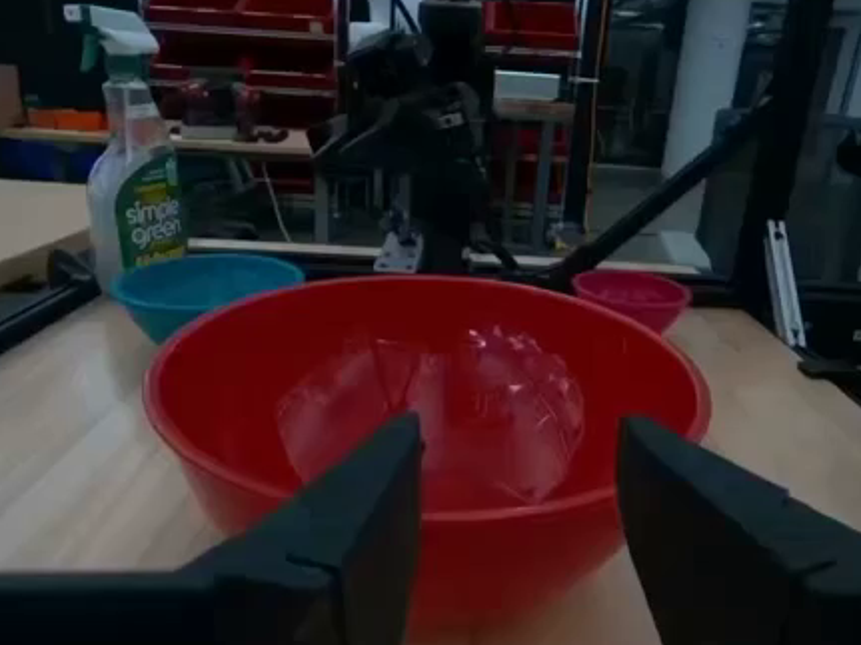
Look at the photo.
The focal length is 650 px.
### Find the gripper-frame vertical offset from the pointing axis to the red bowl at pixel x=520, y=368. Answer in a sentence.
The up/down offset of the red bowl at pixel x=520, y=368 from the tool axis, in gripper coordinates, is 10.0 centimetres down.

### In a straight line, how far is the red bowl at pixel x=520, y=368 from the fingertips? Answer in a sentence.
Measured at the fingertips, my distance to the red bowl at pixel x=520, y=368 is 29.1 centimetres.

